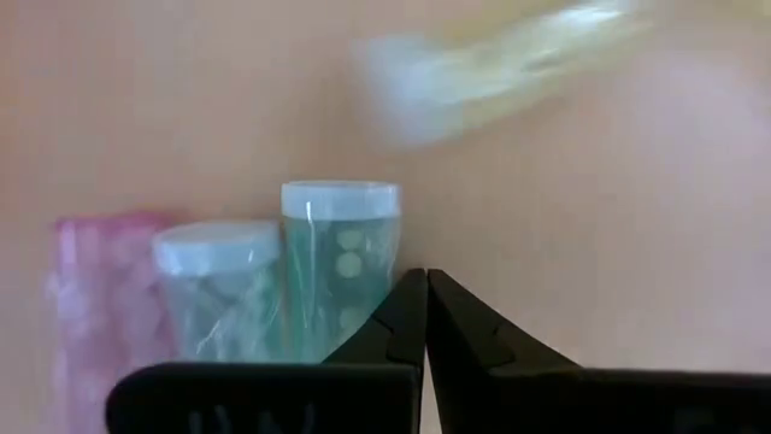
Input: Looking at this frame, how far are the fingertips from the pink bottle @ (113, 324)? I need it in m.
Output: 0.083 m.
